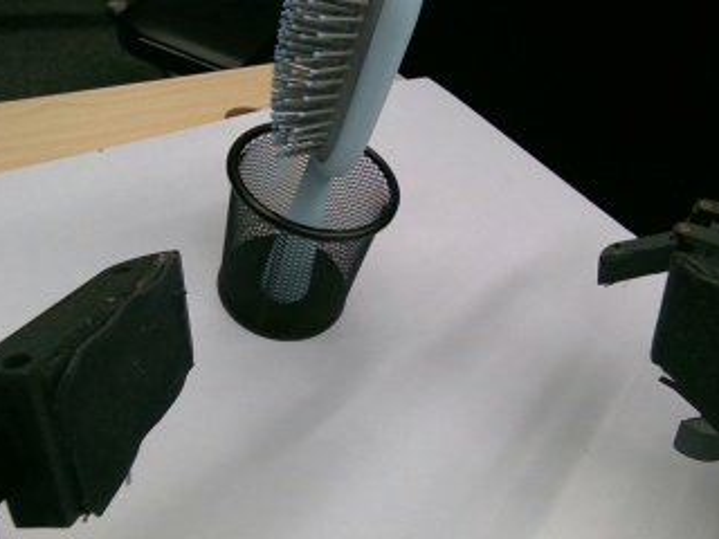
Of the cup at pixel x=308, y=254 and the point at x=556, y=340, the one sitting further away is the point at x=556, y=340.
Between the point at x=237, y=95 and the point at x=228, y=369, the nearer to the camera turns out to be the point at x=228, y=369.
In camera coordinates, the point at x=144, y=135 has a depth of 41.1 centimetres.
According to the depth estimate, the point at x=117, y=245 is 31.3 centimetres from the camera.
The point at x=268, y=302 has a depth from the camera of 27.7 centimetres.
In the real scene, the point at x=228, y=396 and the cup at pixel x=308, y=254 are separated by 9.2 centimetres, point to point.
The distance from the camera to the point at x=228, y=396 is 26.9 centimetres.
